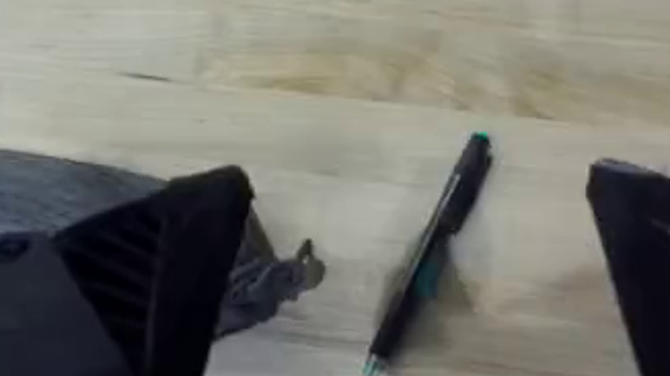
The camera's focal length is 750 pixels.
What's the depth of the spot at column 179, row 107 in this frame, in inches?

About 17.6 in.

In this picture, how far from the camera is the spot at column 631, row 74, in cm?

About 39.2 cm.

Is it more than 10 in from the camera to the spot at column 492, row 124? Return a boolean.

True

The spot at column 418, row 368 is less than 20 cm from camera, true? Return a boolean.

False

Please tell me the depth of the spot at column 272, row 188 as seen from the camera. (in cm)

About 42.6 cm.

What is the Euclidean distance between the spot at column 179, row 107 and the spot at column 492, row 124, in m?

About 0.181 m.

